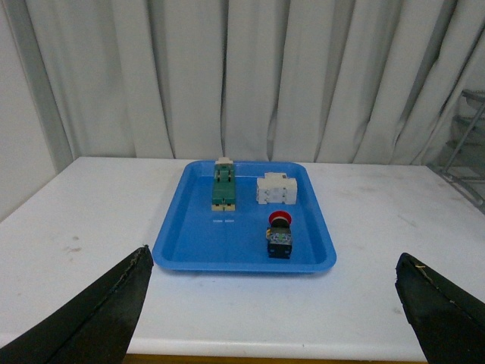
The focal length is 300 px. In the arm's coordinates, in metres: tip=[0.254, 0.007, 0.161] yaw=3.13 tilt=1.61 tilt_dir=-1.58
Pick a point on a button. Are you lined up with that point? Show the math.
Button: at (278, 233)
Spot straight below the gripper: below the image
Offset right in the image ≈ 0.052 m
Offset up in the image ≈ 0.301 m
Image right, in the arm's axes = (cos(yaw), sin(yaw)) = (cos(3.13), sin(3.13)) = (-1.000, 0.012)
Image up, in the arm's axes = (-sin(yaw), cos(yaw)) = (-0.012, -1.000)
Move = offset right × image right + offset up × image up = 0.052 × (-1.000, 0.012) + 0.301 × (-0.012, -1.000) = (-0.056, -0.300) m
Target = tip + move = (0.254, 0.007) + (-0.056, -0.300) = (0.198, -0.293) m
Distance to move = √((-0.056)² + (-0.300)²) = 0.305 m
Lined up (within 0.02 m)? 0.305 ≥ 0.02, so no
